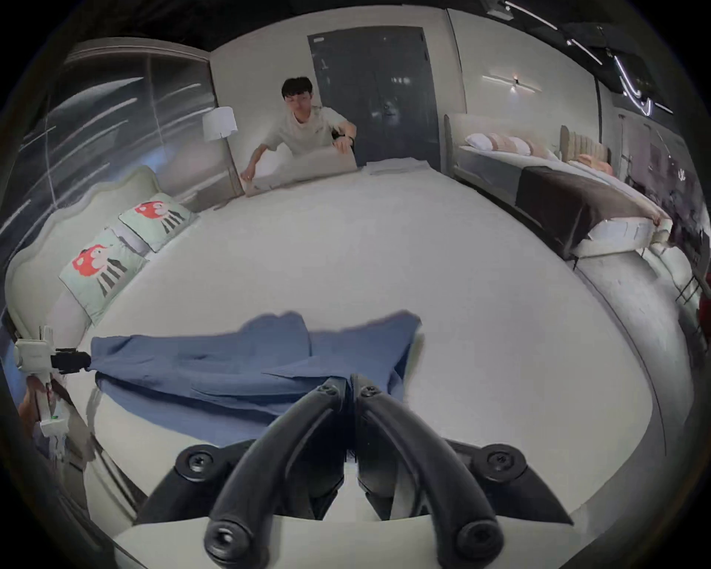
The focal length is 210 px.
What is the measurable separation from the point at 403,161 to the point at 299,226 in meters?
0.83

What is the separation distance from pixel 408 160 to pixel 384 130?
169.5cm

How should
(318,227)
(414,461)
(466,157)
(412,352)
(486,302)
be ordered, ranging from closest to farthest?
(414,461) → (412,352) → (486,302) → (318,227) → (466,157)

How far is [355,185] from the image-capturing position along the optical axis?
77.4cm

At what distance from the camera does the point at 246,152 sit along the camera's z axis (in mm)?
2154

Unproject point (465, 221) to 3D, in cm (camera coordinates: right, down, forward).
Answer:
(24.4, -14.3, 41.4)

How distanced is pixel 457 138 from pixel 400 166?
1948 mm

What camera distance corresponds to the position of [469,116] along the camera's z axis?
71.84 inches

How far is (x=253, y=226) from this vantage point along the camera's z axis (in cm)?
61.4

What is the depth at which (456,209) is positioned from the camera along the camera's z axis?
1.531ft

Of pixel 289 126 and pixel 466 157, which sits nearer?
pixel 289 126

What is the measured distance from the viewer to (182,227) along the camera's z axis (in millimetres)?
949

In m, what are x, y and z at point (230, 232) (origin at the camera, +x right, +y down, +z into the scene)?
(-0.429, -0.181, 0.626)

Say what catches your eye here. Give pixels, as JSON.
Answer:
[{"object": "blue T-shirt", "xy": [215, 369]}]

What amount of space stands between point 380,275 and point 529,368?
234 mm

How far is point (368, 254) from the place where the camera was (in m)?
0.36

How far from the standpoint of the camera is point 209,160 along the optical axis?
178.5 centimetres

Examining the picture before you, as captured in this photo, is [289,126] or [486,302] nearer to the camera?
[486,302]
